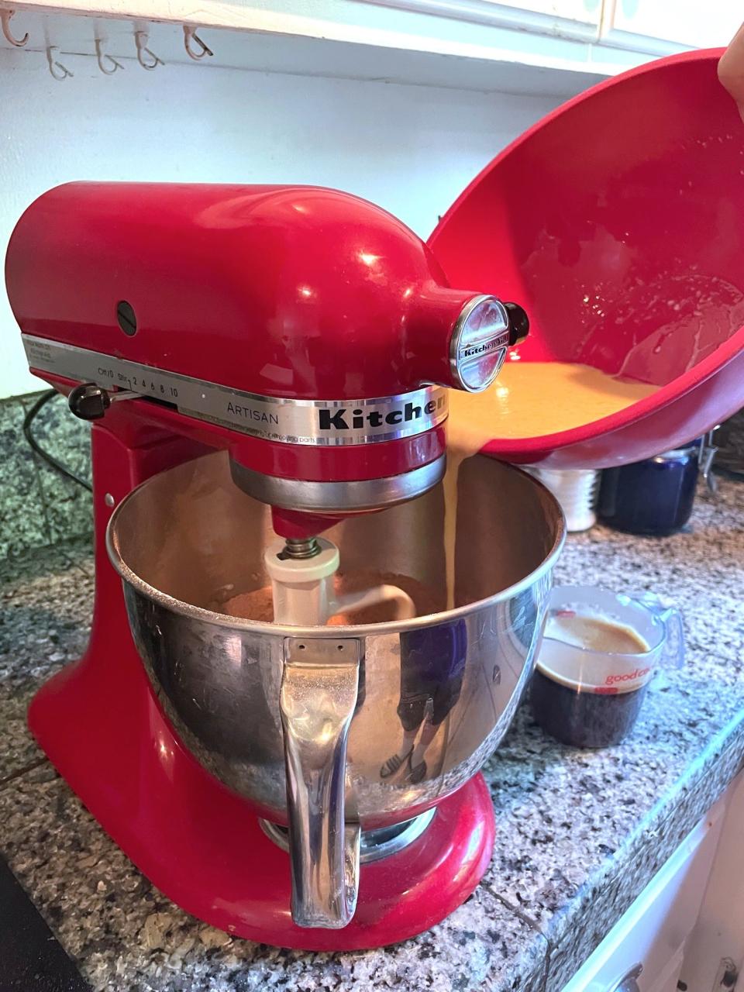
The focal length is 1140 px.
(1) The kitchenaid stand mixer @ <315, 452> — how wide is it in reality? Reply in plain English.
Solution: That'd be about 0.214 metres.
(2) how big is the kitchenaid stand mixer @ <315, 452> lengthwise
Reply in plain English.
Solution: 0.358 metres, roughly.
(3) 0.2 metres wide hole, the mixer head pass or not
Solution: yep
